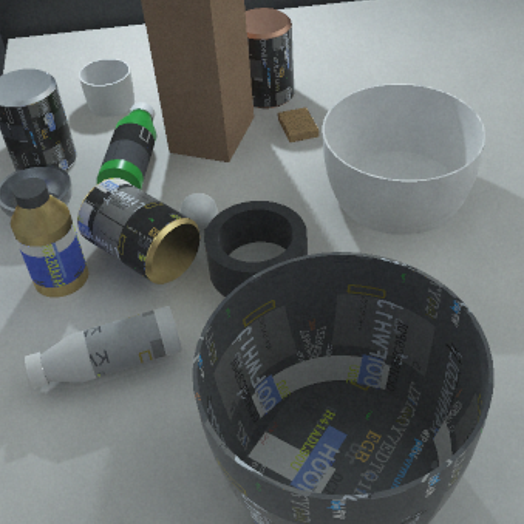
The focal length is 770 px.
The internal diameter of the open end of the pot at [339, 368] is 8 inches.
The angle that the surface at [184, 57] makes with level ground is 90°.
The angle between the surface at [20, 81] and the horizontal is 0°.
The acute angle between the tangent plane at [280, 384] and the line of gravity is 15°.
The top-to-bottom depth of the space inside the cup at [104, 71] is 2 inches.
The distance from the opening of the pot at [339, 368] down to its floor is 6 inches.
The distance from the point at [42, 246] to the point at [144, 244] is 4 inches.
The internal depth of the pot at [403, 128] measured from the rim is 3 inches.
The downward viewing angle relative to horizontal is 46°.
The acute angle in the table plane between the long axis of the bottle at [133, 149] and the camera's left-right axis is 85°.
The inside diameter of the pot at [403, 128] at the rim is 7 inches.
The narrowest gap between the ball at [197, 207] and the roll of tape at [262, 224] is 1 inch.
